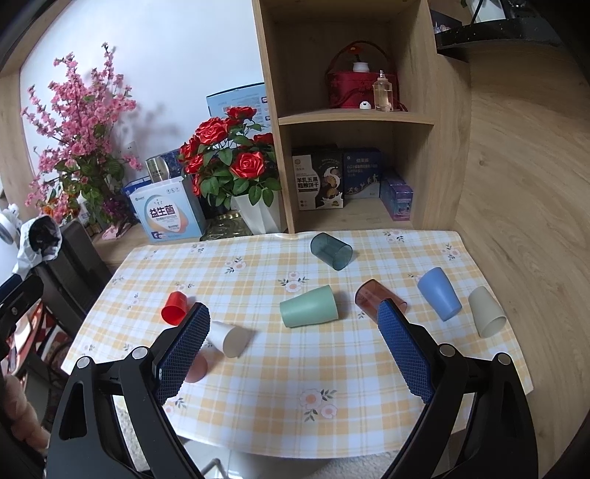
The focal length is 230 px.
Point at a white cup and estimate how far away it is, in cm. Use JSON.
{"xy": [231, 338], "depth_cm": 38.5}
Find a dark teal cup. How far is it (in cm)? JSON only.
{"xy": [330, 251], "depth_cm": 54.0}
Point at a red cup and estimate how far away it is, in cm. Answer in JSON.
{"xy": [174, 308], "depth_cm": 48.5}
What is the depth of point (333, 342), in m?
0.408
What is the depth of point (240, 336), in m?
0.407
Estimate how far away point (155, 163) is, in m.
0.763
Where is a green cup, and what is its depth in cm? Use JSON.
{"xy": [308, 306], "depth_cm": 41.9}
